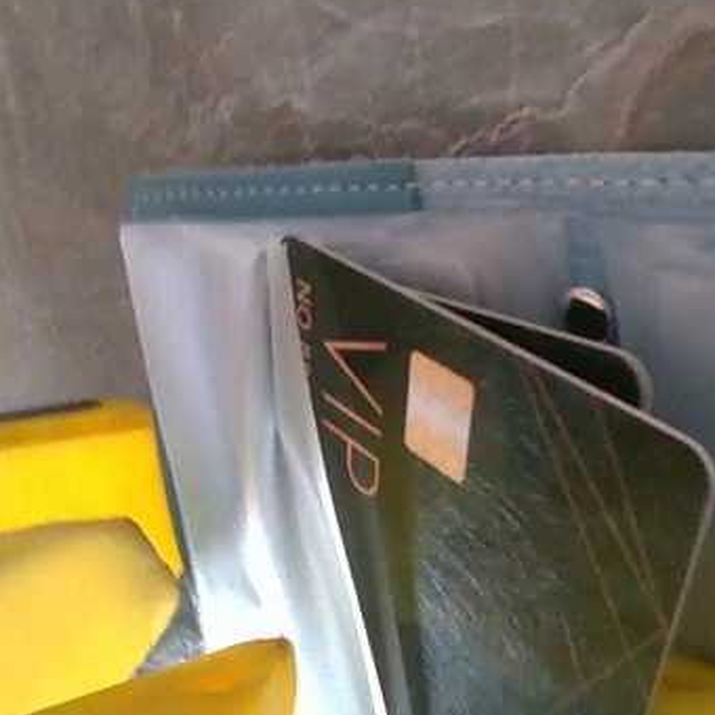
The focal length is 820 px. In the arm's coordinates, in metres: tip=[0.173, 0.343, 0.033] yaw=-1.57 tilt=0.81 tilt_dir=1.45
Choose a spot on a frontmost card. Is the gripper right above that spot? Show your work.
Frontmost card: at (522, 514)
Where the gripper would land: (447, 678)
Error right in the image ≈ 0.012 m
Error up in the image ≈ 0.027 m
Image right, in the arm's axes = (cos(yaw), sin(yaw)) = (cos(-1.57), sin(-1.57)) = (0.001, -1.000)
Image up, in the arm's axes = (-sin(yaw), cos(yaw)) = (1.000, 0.001)
Move = error right × image right + error up × image up = 0.012 × (0.001, -1.000) + 0.027 × (1.000, 0.001) = (0.027, -0.012) m
Goal = tip + move = (0.173, 0.343) + (0.027, -0.012) = (0.200, 0.331) m
Length of the move = √(0.027² + (-0.012)²) = 0.030 m
Lined up (within 0.02 m)? 0.030 ≥ 0.02, so no
